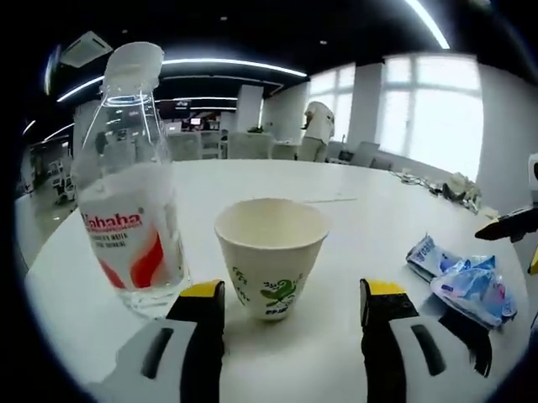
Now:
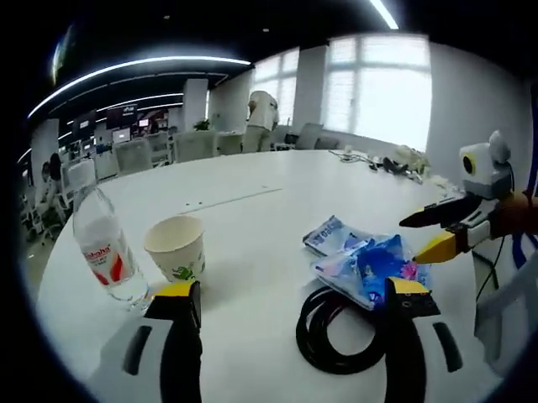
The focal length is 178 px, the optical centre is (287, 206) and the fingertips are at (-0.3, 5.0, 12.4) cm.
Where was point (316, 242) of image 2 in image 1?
[419, 259]
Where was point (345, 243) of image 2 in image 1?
[441, 264]
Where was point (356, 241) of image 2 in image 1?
[452, 262]
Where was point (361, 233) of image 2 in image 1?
[451, 255]
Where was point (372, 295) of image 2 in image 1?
[492, 316]
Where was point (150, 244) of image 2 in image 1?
[227, 230]
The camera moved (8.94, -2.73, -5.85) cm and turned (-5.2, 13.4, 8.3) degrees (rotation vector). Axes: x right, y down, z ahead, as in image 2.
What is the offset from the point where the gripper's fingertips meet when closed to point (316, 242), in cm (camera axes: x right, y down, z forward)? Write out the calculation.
Same point in image 1: (419, 259)
Lens distortion: too large to triangulate
Depth by eye ≈ 28.4 cm
Right of the camera ≈ 4.8 cm
Down from the camera ≈ 5.8 cm
From the fingertips = (right, down, depth) - fingertips = (4.8, 5.8, 28.4) - (-0.3, 5.0, 12.4) = (5.1, 0.8, 16.0) cm
Between the fingers? no
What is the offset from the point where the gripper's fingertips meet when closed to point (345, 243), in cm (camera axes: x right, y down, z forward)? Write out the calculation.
Same point in image 1: (441, 264)
Lens distortion: too large to triangulate
Depth by eye ≈ 28.9 cm
Right of the camera ≈ 10.1 cm
Down from the camera ≈ 6.3 cm
From the fingertips = (right, down, depth) - fingertips = (10.1, 6.3, 28.9) - (-0.3, 5.0, 12.4) = (10.4, 1.3, 16.5) cm
Between the fingers? no
